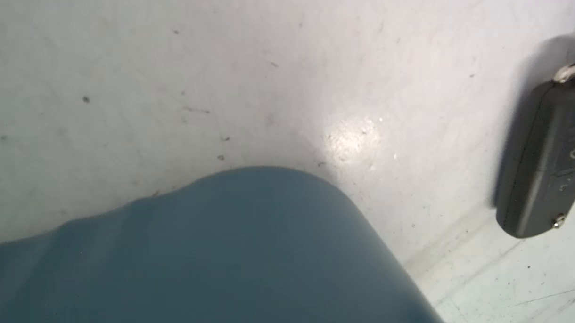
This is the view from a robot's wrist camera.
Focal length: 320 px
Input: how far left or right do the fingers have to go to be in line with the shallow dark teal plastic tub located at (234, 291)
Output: 13mm left
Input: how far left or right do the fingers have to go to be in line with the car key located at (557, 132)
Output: 83mm right
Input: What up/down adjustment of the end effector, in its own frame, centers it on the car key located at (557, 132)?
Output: 37mm up
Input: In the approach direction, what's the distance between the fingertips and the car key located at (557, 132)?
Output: 32mm
